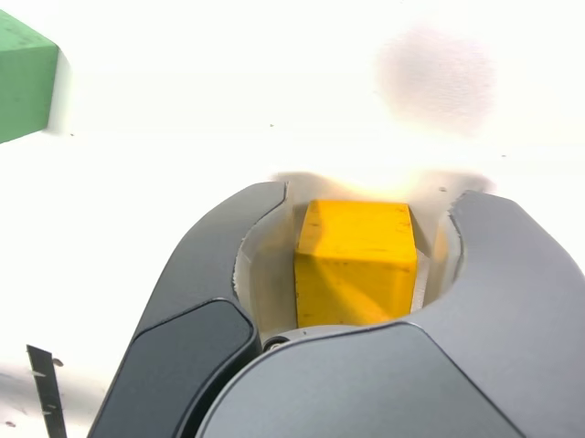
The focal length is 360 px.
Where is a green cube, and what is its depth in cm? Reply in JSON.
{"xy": [27, 54], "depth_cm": 12.7}
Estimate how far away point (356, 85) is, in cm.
12.2
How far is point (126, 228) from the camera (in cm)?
17.9
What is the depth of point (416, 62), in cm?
11.5
